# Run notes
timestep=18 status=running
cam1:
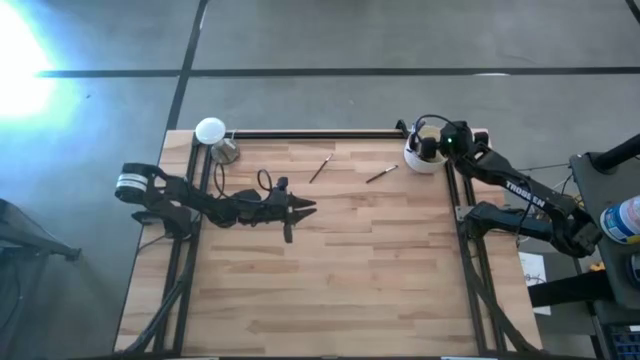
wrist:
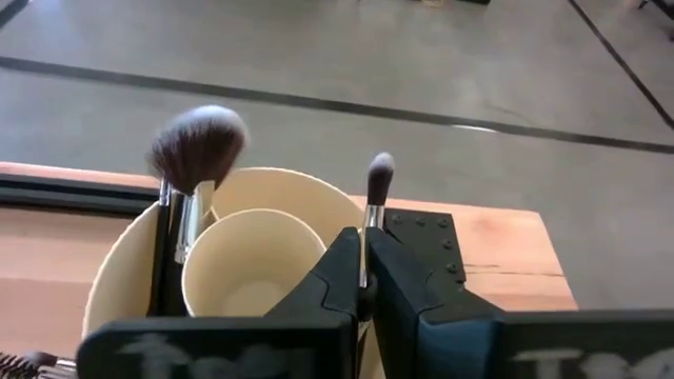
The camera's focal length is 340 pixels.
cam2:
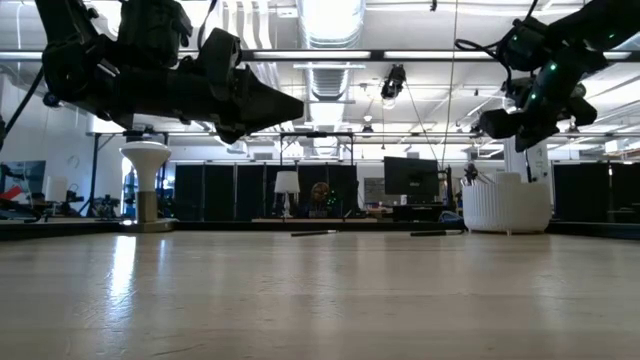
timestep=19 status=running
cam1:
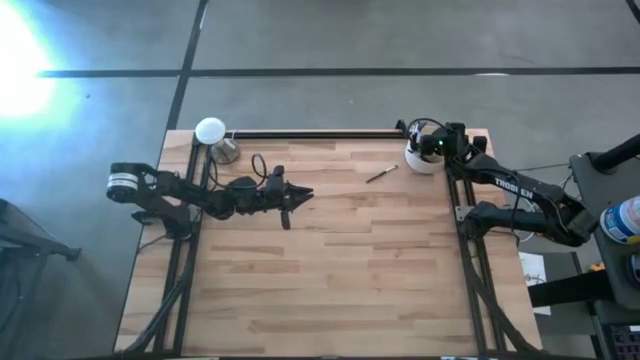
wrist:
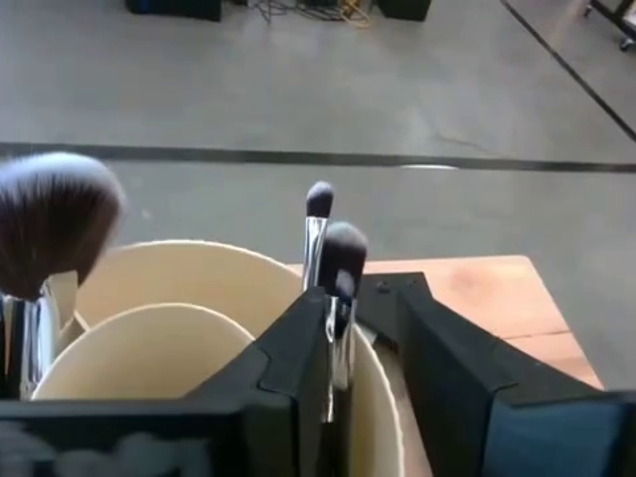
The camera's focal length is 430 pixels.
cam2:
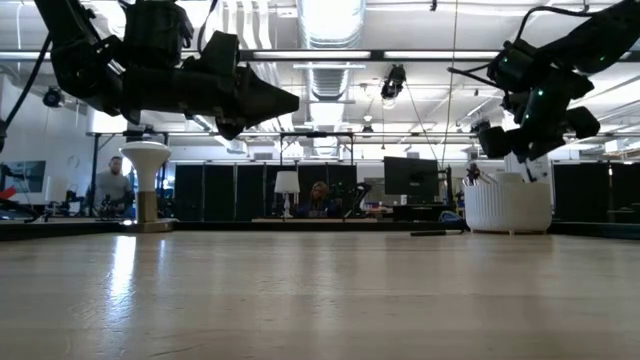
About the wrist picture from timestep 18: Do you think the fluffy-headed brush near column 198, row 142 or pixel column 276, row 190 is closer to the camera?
the fluffy-headed brush near column 198, row 142

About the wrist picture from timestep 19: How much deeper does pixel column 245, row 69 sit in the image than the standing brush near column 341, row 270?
1.83 m

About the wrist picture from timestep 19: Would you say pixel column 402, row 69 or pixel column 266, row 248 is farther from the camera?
pixel column 402, row 69

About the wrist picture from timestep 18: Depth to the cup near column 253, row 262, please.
0.17 m

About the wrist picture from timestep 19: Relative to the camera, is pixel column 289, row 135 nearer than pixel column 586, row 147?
yes

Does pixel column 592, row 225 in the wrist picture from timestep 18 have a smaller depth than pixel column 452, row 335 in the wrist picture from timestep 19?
no

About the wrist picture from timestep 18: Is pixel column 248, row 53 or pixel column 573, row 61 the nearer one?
pixel column 248, row 53

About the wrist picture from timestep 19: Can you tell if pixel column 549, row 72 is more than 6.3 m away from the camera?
no

